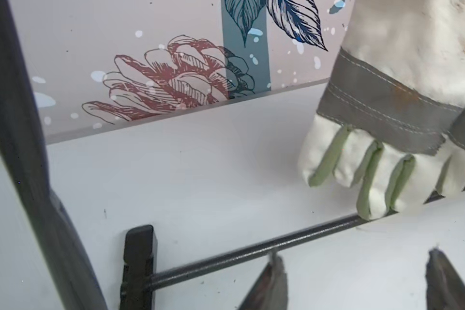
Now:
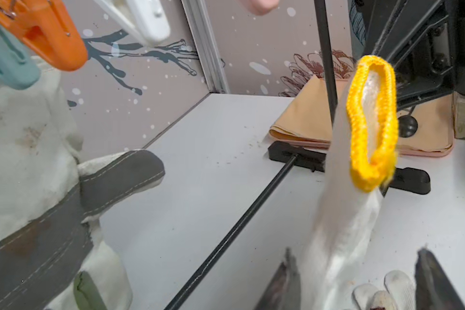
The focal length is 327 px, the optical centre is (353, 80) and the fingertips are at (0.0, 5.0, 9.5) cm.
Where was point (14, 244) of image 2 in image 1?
[399, 90]
